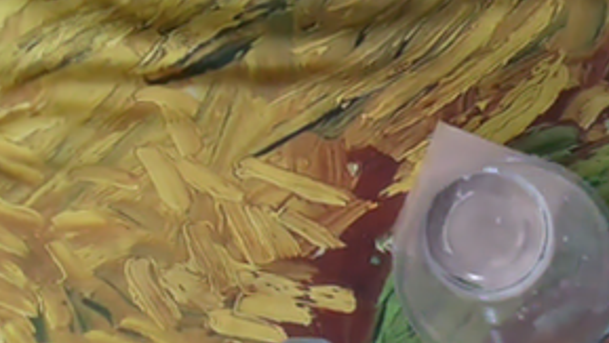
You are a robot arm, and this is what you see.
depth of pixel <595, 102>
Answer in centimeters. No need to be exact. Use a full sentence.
Pixel <595, 102> appears at a camera distance of 45 cm.

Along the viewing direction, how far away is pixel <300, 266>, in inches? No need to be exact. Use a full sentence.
From where the picture was taken, pixel <300, 266> is about 19 in away.

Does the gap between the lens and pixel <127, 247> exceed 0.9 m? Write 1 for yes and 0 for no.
0

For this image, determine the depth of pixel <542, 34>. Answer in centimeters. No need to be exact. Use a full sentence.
The distance between the lens and pixel <542, 34> is 45 cm.

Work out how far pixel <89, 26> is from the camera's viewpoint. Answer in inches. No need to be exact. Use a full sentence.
In this image, the depth of pixel <89, 26> is roughly 18 in.

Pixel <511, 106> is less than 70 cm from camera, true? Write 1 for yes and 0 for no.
1

